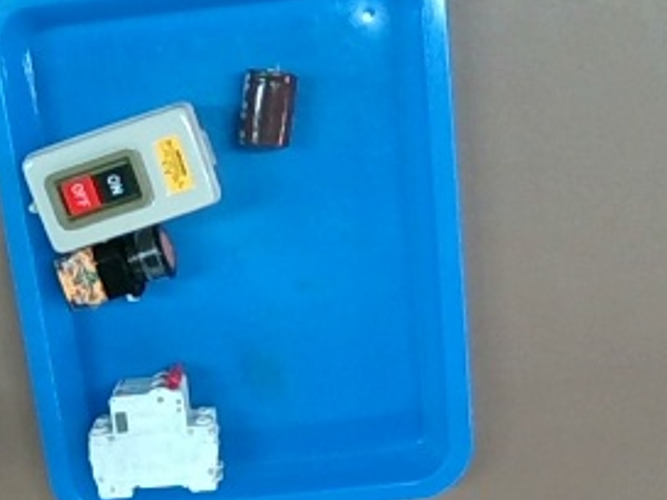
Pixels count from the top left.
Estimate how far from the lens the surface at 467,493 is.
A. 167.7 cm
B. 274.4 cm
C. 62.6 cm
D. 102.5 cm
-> C. 62.6 cm
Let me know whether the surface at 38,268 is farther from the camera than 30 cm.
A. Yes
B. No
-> A. Yes
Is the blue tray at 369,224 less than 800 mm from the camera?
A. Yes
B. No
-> A. Yes
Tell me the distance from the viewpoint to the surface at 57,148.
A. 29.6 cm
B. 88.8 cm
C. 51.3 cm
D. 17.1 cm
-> C. 51.3 cm
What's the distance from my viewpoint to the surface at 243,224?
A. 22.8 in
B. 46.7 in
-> A. 22.8 in
